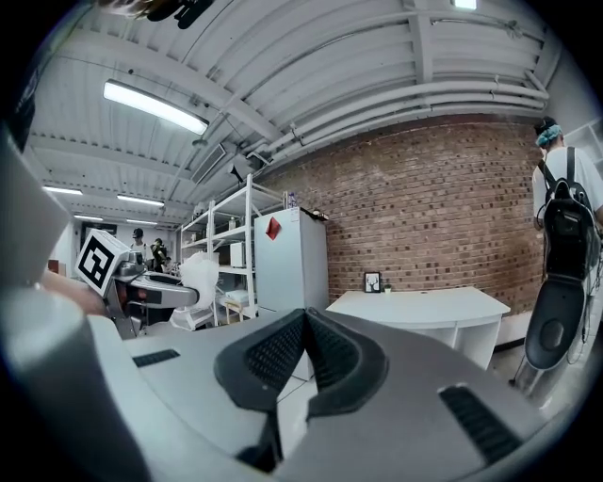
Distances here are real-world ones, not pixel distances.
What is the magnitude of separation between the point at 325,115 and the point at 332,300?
6.537 ft

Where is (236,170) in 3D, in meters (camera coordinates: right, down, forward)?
(-1.127, -1.136, 2.054)

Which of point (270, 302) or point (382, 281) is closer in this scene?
point (270, 302)

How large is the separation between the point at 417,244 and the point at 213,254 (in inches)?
100.62

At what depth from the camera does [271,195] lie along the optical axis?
64.68 inches

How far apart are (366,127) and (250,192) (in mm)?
1519

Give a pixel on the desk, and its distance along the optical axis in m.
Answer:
(424, 307), 0.742 m

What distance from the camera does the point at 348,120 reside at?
48.54 inches

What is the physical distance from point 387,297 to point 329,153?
1712 mm

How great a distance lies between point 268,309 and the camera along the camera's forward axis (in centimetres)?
117.0

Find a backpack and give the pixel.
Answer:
(566, 226)

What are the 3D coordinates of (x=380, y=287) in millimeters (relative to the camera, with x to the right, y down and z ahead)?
(695, 443, 1232)

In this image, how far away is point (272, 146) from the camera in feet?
5.11

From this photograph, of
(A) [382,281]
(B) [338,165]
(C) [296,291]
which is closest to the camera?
(C) [296,291]

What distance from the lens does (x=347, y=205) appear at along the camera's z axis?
148.4cm

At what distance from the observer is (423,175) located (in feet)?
3.55

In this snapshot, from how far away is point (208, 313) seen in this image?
1.46 meters

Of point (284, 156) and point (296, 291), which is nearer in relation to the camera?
point (296, 291)

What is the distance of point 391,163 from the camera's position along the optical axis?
1.25 m
